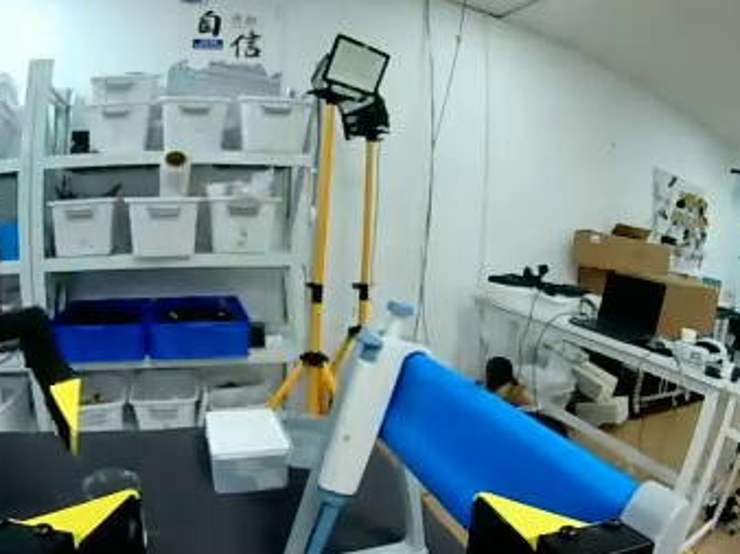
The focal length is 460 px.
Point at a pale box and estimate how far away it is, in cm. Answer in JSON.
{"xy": [250, 449], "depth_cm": 58.6}
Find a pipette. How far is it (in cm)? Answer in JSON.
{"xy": [349, 419], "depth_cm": 31.6}
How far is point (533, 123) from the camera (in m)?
2.638
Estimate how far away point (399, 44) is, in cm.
228.1
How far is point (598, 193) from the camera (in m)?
2.923
